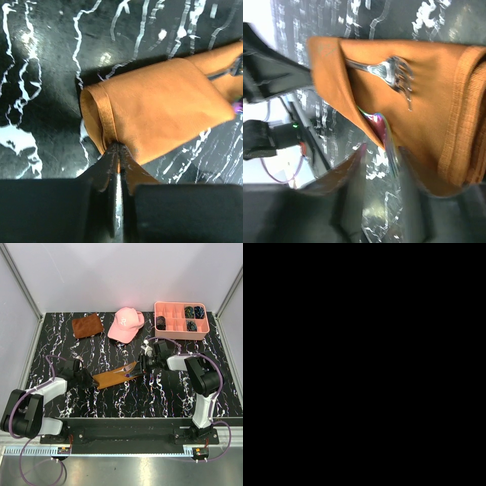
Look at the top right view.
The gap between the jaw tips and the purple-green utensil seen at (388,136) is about 0.022 metres.
